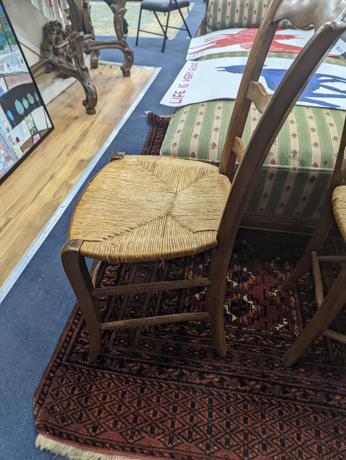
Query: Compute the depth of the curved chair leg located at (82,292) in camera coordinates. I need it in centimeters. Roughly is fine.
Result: 112 cm.
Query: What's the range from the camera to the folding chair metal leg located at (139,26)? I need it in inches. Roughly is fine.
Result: 146 in.
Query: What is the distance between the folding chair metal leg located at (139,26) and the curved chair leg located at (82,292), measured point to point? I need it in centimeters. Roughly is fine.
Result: 331 cm.
